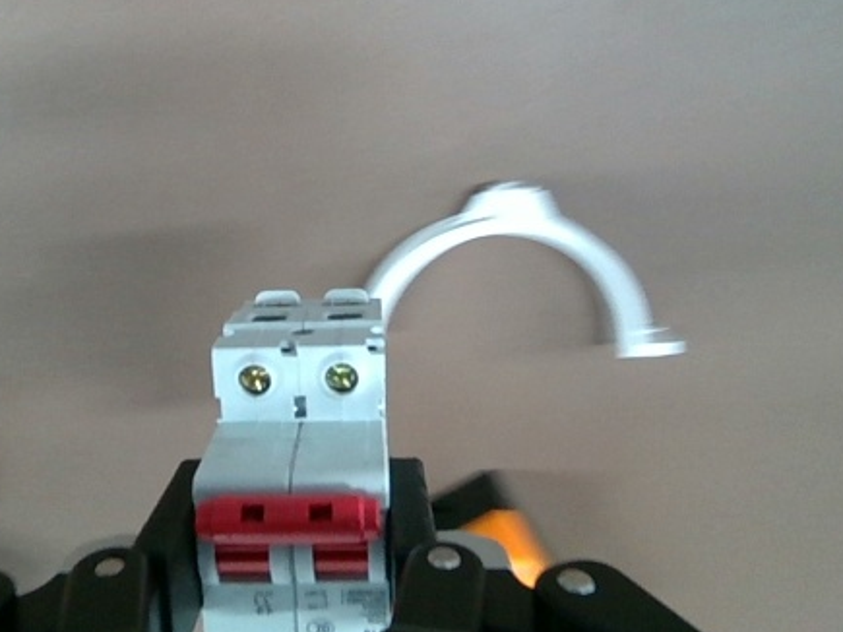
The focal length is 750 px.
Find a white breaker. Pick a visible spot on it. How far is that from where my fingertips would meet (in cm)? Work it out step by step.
Where the fingertips would meet: pixel (298, 497), depth ≈ 16.4 cm
White breaker: pixel (293, 474), depth ≈ 13.8 cm
Ahead = object depth - fingertip depth = 13.8 - 16.4 = -2.6 cm
Right of the fingertips ≈ 0.1 cm
Down from the fingertips ≈ -1.4 cm
Distance = sqrt(ahead^2 + right^2 + down^2) = sqrt((-2.6)^2 + 0.1^2 + (-1.4)^2) = 3.0 cm
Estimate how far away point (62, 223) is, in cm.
32.4
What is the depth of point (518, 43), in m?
0.31
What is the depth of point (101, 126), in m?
0.31
